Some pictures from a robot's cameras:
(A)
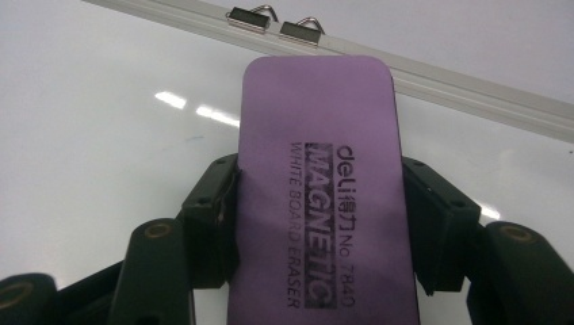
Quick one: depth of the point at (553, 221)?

~4.5 inches

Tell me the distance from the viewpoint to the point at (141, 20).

~5.5 inches

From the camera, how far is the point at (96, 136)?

~4.8 inches

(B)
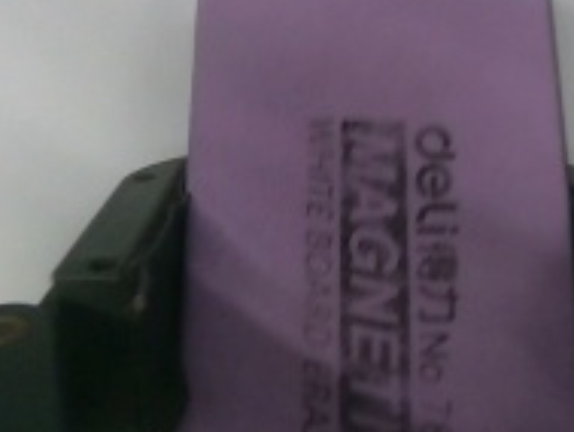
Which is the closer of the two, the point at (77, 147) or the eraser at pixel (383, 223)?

the eraser at pixel (383, 223)

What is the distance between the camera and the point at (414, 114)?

~3.2 inches

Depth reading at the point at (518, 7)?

~3.3 inches

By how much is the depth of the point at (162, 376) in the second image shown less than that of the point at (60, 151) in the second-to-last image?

1.9 inches

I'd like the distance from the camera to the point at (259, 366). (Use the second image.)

~3.1 inches

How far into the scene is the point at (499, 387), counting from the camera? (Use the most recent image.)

~3.0 inches

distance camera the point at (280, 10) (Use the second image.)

~3.3 inches

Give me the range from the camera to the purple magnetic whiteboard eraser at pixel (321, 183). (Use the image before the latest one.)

~3.1 inches

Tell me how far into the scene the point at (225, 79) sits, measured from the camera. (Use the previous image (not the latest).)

~5.1 inches

